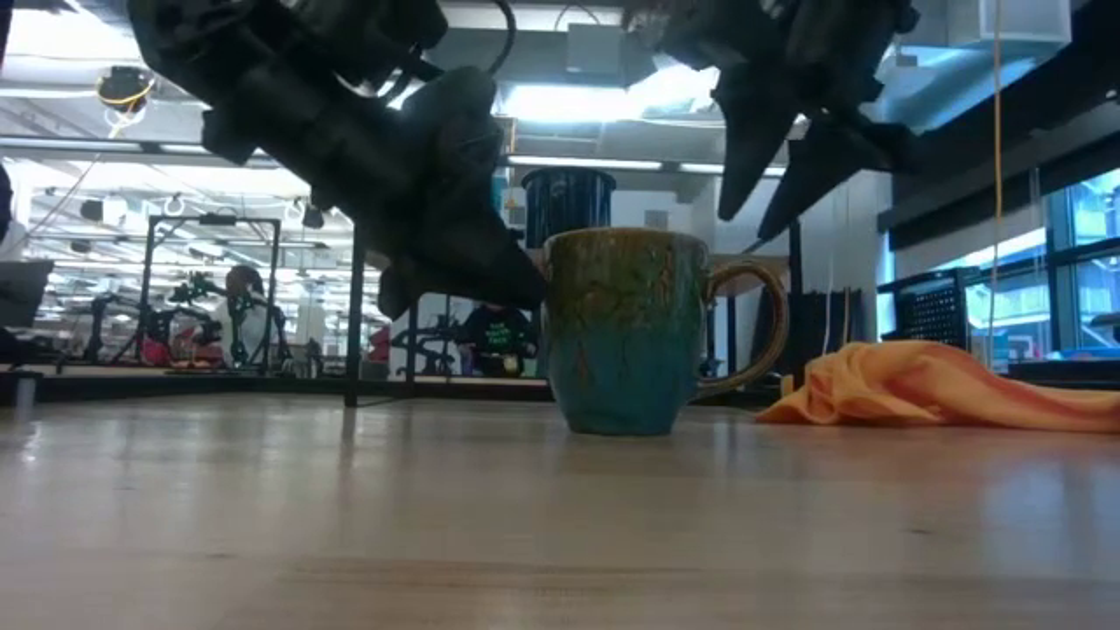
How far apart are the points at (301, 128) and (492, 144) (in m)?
0.114
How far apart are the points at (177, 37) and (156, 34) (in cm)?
1.3
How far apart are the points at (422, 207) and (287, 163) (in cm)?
8.3
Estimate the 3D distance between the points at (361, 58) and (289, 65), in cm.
4.0
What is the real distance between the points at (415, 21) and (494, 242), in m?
0.139
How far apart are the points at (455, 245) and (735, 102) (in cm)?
18.8
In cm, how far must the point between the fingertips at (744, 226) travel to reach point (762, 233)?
1.5
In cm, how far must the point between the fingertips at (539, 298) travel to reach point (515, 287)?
1.8
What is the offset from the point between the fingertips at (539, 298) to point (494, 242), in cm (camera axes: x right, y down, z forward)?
-2.5, -3.1, -1.3
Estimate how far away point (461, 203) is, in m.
0.310
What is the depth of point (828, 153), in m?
0.351
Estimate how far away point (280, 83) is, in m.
0.316
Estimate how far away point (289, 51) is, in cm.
33.0
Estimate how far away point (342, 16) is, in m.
0.314
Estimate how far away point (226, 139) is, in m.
0.332
